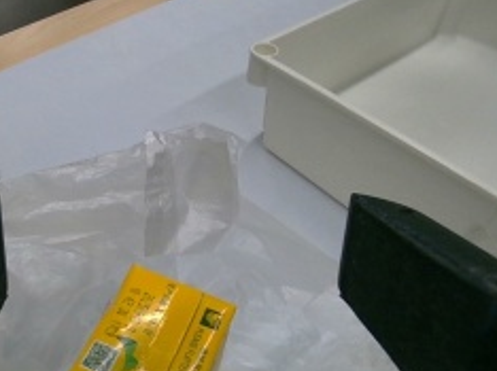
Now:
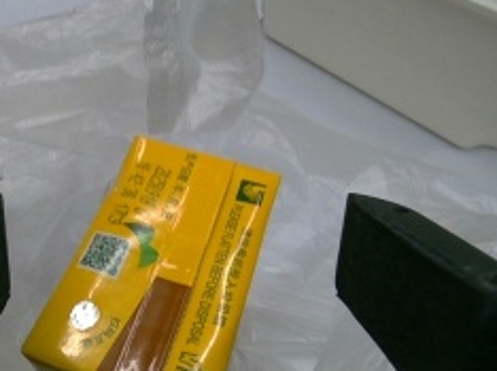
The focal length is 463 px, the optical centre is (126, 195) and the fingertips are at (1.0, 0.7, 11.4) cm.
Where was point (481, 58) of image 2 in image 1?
[435, 196]
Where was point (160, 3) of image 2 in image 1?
[159, 160]
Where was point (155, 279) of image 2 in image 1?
out of view
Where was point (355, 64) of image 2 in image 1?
[337, 185]
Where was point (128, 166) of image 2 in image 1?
[124, 289]
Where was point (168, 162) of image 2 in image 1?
[154, 289]
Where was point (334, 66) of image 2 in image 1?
[320, 184]
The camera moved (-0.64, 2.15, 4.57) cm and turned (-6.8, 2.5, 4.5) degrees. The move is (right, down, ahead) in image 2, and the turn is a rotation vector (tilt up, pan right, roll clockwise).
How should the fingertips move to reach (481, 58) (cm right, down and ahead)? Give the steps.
In image 1: (435, 196)
Lens distortion: small
Without the rotation = (435, 196) rotated by (6.8, -2.5, -4.5) degrees = (406, 118)
Disparity in x = 406 − 481 = -75 px
Pixels from centre = 406 − 126 = 280 px
Depth = (focal length × move right − pixels from centre × move ahead) ÷ disparity = (463 × (-0.64) − 280 × 4.57) ÷ (-75) = (-296.32 − 1279.6) ÷ (-75) = -1575.92 ÷ (-75) = 21.0 cm
Right of the camera ≈ 16.3 cm
Down from the camera ≈ -6.3 cm
From the fingertips = (right, down, depth) − fingertips = (16.3, -6.3, 21.0) − (1.0, 0.7, 11.4) = (15.3, -7.0, 9.6) cm
Would the fingertips close on that exact spot? no
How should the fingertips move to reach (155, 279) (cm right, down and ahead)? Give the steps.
In image 1: out of view, so can't triangulate
Depth ≈ 10.1 cm
Right of the camera = (x − centre x) × depth ÷ focal length = (155 − 126) × 10.1 ÷ 463 = 0.6 cm
Down from the camera = (y − centre y) × depth ÷ focal length = (279 − 195) × 10.1 ÷ 463 = 1.8 cm
From the fingertips = (right, down, depth) − fingertips = (0.6, 1.8, 10.1) − (1.0, 0.7, 11.4) = (-0.4, 1.1, -1.3) cm
Would the fingertips close on that exact spot? yes
